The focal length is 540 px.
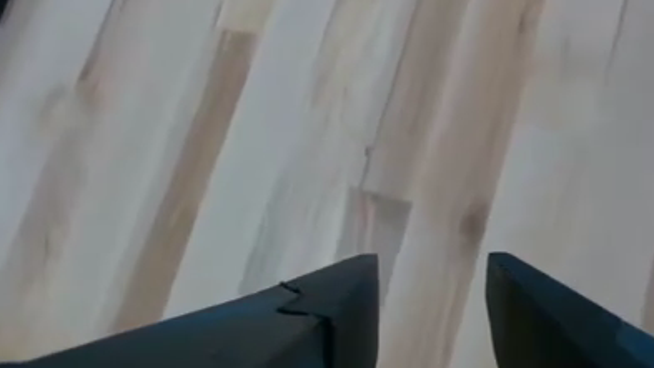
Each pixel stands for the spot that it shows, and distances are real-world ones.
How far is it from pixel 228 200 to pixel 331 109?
0.087 meters

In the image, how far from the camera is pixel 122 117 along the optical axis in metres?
0.389

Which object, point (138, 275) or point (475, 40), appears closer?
point (475, 40)

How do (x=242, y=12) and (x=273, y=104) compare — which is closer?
(x=273, y=104)

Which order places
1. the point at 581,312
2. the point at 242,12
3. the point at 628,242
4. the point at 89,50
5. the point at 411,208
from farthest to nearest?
1. the point at 89,50
2. the point at 242,12
3. the point at 411,208
4. the point at 628,242
5. the point at 581,312

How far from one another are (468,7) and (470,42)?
0.024 meters

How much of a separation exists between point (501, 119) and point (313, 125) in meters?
0.115

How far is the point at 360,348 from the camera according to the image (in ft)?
0.279

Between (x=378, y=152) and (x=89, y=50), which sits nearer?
(x=378, y=152)

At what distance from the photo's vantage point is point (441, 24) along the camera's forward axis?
13.03 inches

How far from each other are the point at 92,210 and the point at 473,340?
26.3 centimetres

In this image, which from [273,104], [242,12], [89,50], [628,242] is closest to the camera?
[628,242]

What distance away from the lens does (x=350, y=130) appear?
1.094 ft

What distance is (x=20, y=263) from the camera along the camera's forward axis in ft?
1.269

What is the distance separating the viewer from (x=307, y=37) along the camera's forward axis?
359 millimetres

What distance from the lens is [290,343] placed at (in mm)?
59

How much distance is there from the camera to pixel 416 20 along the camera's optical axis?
1.105 ft

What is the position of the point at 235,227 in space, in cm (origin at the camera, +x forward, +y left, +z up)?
(34.3, 5.6, -2.7)

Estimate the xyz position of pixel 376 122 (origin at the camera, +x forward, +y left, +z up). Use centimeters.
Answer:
(32.9, -3.1, 3.8)

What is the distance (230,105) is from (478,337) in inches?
8.39

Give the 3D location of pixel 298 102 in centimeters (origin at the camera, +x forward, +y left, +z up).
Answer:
(34.9, 1.7, 5.2)

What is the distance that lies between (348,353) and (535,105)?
266mm

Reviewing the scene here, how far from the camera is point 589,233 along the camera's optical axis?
27.6 centimetres
